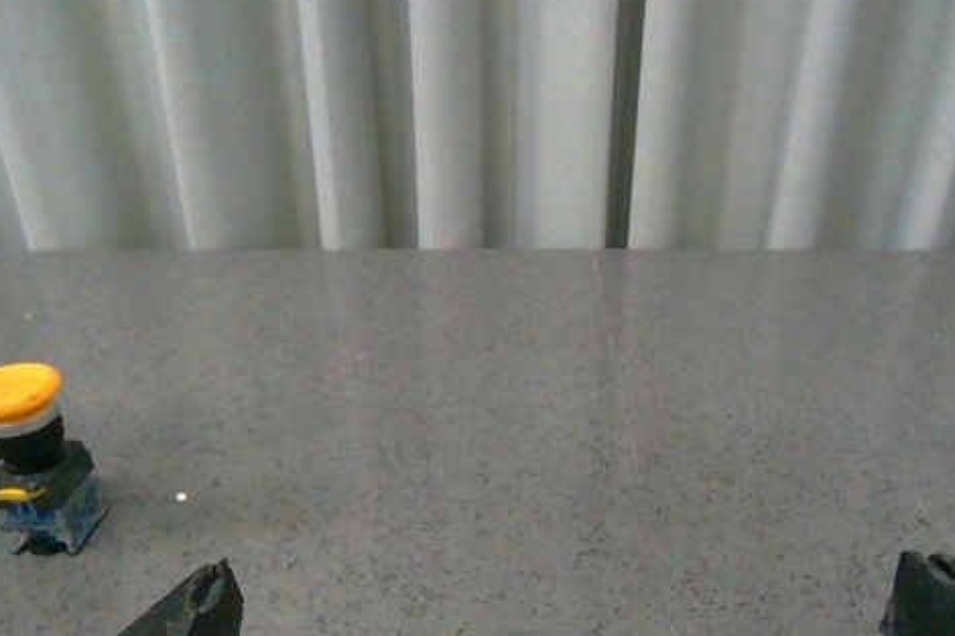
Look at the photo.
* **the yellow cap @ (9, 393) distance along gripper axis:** 19.6 cm
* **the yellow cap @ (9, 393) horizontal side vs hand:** Left
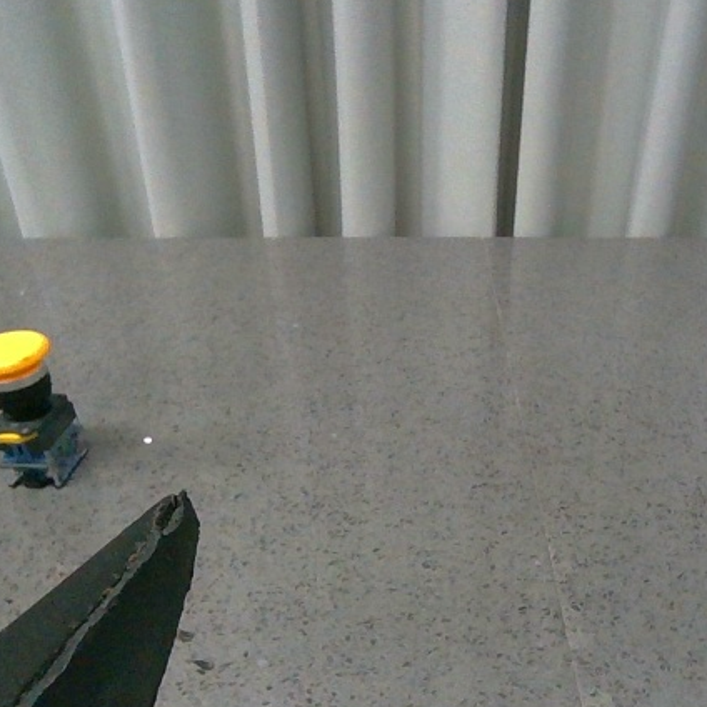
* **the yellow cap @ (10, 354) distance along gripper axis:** 19.7 cm
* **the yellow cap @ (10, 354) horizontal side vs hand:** Left
